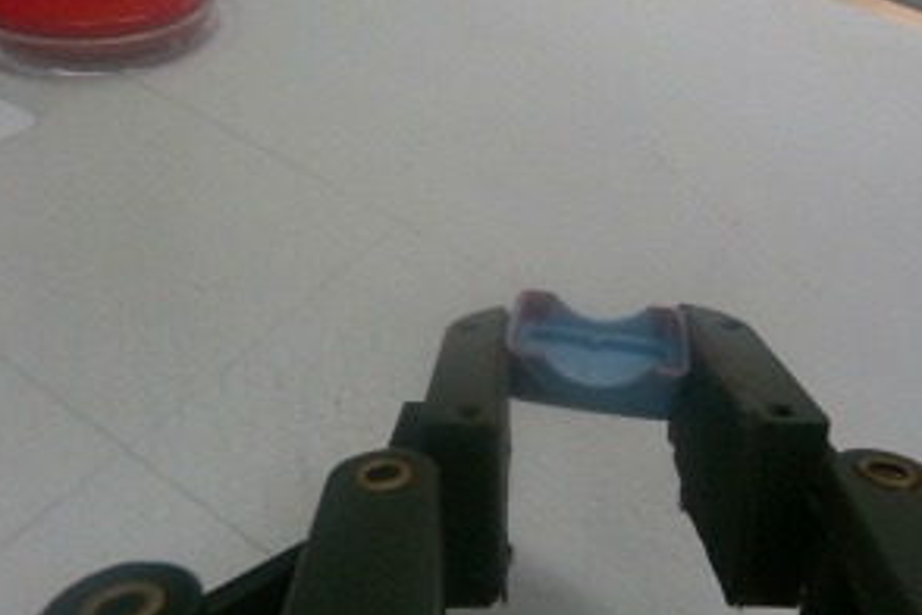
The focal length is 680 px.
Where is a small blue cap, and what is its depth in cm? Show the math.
Position in the image: (597, 362)
Edge pixels: (507, 343), (688, 367)
Span in pixels = √((688 − 507)² + (367 − 343)²) = 183 px
Real span ≈ 2.3 cm
Distance from the camera = focal length × real span / span in pixels = 680 × 2.3 / 183 = 8.5 cm
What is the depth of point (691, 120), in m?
0.26
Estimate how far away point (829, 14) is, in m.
0.35
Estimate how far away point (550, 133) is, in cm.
23.8
